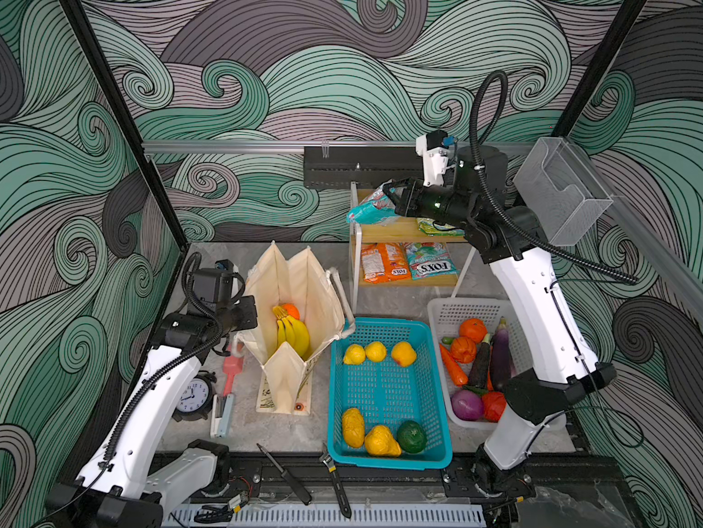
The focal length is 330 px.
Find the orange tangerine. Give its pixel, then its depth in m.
(290, 309), 0.982 m
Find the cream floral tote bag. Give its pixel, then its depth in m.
(302, 305), 1.043 m
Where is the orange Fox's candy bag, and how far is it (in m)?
(381, 262), 0.933 m
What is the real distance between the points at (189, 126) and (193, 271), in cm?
57.5
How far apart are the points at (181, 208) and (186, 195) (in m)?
0.059
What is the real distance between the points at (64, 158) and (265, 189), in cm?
53.7
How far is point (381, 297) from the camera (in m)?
1.087
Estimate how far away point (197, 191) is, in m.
1.113
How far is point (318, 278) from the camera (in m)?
0.806
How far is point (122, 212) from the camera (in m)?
0.916
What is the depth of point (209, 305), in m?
0.549
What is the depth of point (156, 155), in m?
1.005
